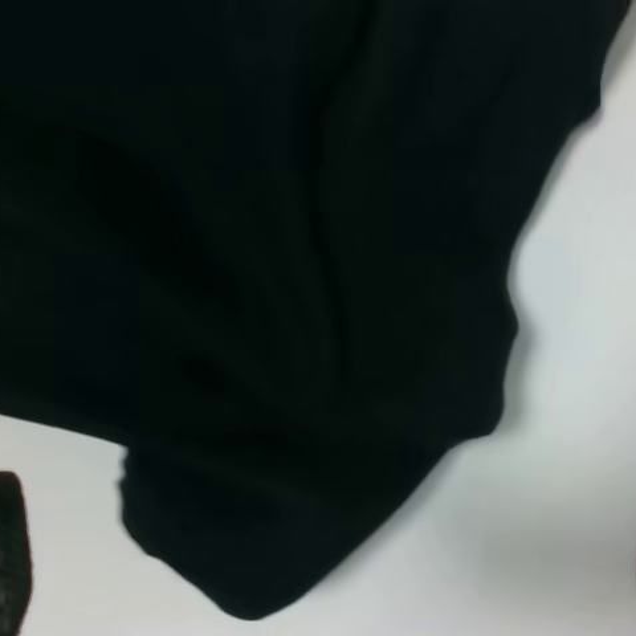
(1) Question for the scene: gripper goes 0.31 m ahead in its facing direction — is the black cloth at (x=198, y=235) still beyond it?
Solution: No.
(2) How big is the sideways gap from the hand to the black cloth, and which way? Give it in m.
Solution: Left: 0.038 m.
